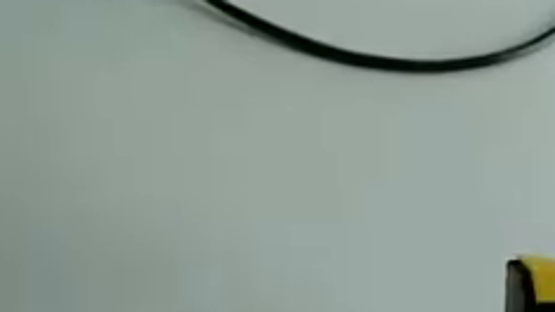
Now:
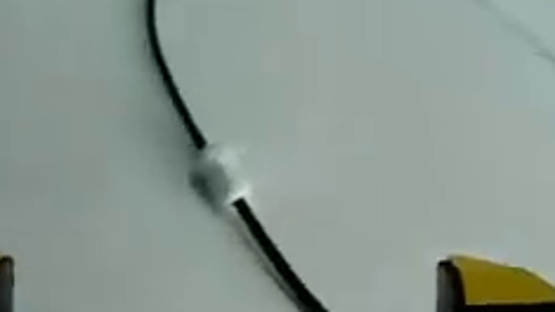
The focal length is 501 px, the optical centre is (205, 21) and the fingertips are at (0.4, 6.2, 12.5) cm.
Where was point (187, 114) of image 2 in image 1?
out of view
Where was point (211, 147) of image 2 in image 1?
out of view
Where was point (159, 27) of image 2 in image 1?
out of view
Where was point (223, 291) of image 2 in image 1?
[186, 46]
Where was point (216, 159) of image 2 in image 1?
out of view
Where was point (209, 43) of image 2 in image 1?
out of view
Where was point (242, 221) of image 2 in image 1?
out of view
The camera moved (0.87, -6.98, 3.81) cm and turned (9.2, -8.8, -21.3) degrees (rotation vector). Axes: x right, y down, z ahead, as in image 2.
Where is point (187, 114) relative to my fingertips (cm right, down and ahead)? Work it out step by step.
In image 1: out of view, so can't triangulate
Depth by eye ≈ 28.2 cm
Right of the camera = (x - centre x) × depth / focal length = (187 - 205) × 28.2 / 501 = -1.0 cm
Down from the camera = (y - centre y) × depth / focal length = (114 - 21) × 28.2 / 501 = 5.2 cm
From the fingertips = (right, down, depth) - fingertips = (-1.0, 5.2, 28.2) - (0.4, 6.2, 12.5) = (-1.4, -1.0, 15.7) cm
Is that point where the fingertips would close? no
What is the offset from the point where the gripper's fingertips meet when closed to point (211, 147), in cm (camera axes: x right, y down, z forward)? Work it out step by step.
In image 1: out of view, so can't triangulate
Depth by eye ≈ 25.5 cm
Right of the camera ≈ 0.3 cm
Down from the camera ≈ 6.6 cm
From the fingertips = (right, down, depth) - fingertips = (0.3, 6.6, 25.5) - (0.4, 6.2, 12.5) = (-0.1, 0.4, 13.0) cm
Is that point where the fingertips would close? no
